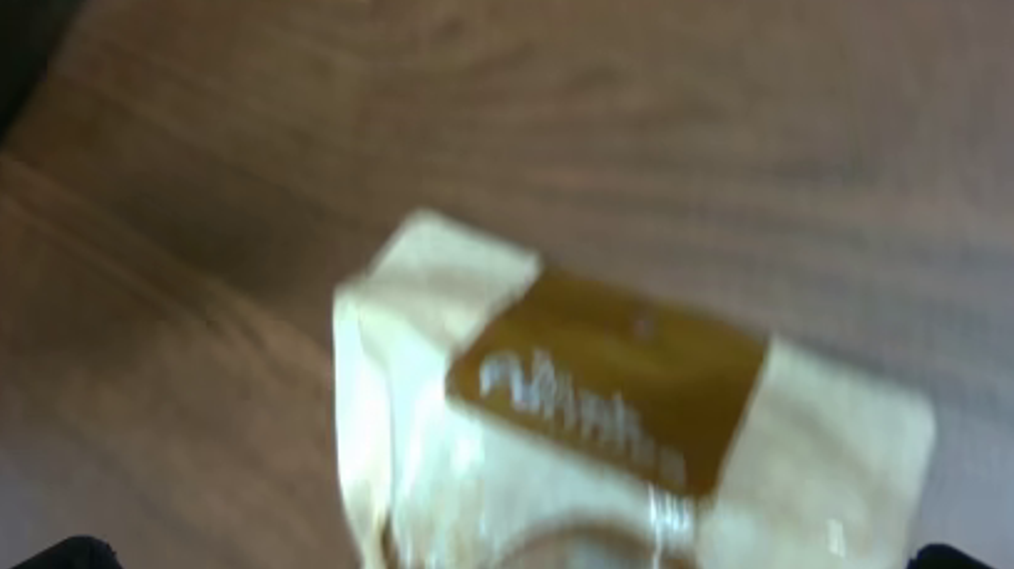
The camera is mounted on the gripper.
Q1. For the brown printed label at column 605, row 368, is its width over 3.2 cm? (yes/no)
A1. Yes

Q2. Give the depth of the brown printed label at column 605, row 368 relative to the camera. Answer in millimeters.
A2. 209

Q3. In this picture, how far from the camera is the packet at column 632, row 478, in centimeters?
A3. 19.2

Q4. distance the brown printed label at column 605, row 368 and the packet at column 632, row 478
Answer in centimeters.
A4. 3.0

